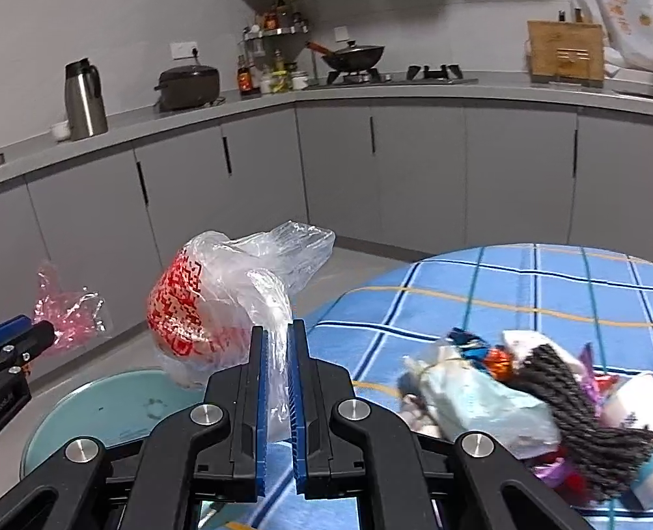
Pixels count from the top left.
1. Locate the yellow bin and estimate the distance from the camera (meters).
I don't see any yellow bin in this image.
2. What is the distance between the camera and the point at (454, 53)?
The point at (454, 53) sits 1.73 m from the camera.
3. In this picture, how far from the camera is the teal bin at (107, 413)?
The z-distance from the camera to the teal bin at (107, 413) is 0.38 m.
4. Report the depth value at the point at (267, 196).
In this image, the depth of the point at (267, 196) is roughly 1.77 m.
